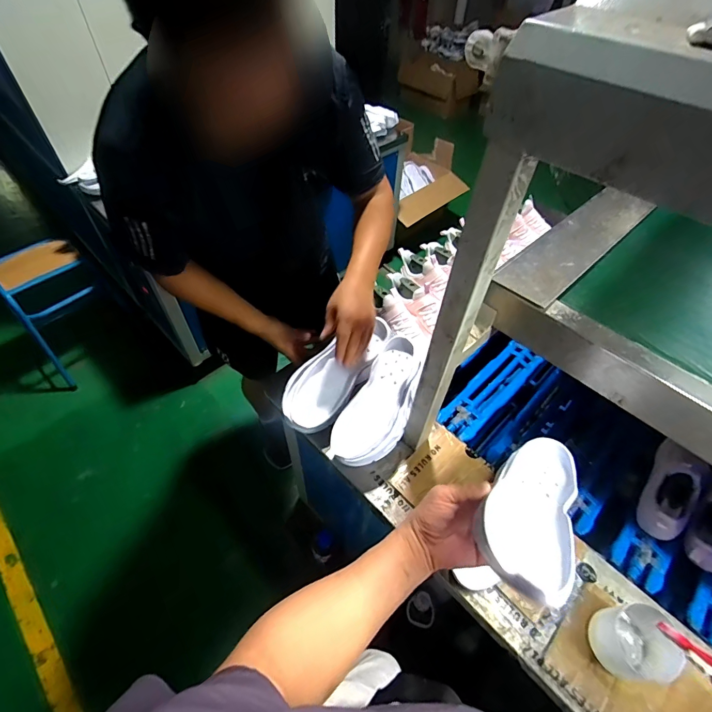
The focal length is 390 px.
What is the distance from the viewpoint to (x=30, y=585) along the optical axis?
1.228 meters

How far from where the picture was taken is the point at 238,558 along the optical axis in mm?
1280

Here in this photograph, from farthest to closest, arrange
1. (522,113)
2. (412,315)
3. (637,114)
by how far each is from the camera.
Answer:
(412,315) → (522,113) → (637,114)

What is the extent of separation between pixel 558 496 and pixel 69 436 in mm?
1693

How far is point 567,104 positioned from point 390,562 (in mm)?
468

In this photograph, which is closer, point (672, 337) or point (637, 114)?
point (637, 114)

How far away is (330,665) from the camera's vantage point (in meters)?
0.369

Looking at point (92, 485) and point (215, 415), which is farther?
point (215, 415)

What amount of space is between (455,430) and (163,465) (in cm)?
110.9

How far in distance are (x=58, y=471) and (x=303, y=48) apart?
1.576 m

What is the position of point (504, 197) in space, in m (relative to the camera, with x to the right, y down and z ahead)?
(0.147, -0.157, 0.388)

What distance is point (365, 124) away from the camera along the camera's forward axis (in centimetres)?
72.1

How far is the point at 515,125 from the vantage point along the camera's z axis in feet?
1.061

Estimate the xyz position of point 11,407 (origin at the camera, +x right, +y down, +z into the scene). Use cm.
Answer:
(-138.1, 20.8, 156.9)

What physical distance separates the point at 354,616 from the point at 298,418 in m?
0.423

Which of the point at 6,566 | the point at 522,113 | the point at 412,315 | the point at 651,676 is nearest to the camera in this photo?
the point at 522,113

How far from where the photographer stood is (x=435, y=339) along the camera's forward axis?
586 mm

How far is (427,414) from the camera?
721mm

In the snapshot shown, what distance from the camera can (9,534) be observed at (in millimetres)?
1299

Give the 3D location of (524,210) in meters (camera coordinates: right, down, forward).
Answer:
(0.531, -0.458, 1.233)

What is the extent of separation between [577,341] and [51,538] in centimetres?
158.5

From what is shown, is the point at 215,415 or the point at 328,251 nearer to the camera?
the point at 328,251

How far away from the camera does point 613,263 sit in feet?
2.095
